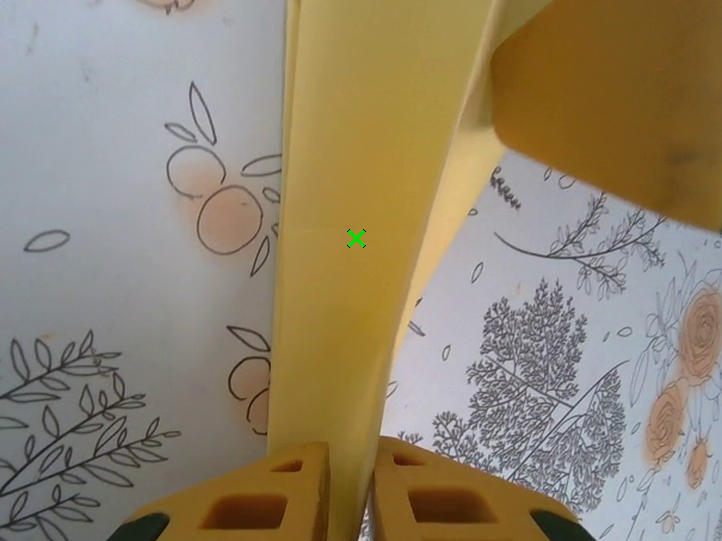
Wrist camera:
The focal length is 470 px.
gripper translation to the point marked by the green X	0.1 centimetres right / 4.1 centimetres up / 1.5 centimetres forward
